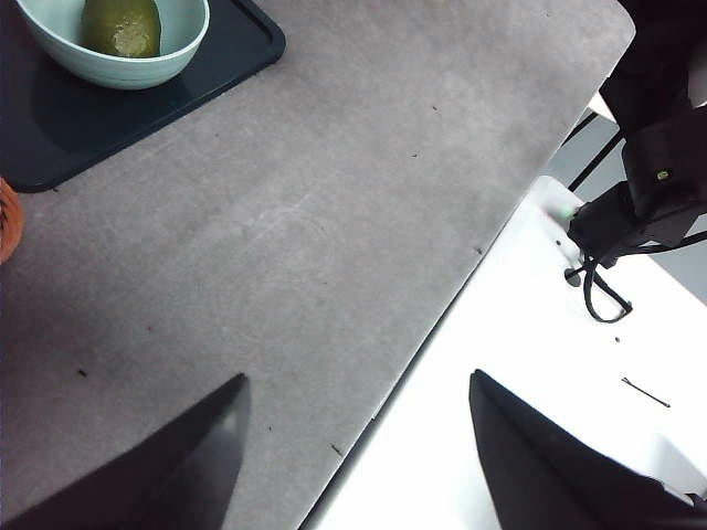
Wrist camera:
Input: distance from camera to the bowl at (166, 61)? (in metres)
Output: 0.338
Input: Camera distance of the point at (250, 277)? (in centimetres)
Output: 35.3
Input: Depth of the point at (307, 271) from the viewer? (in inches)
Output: 14.7
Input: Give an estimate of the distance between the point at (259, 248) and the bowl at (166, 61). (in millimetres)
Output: 140
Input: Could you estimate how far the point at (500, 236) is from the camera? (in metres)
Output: 0.476
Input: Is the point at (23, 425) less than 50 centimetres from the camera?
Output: yep
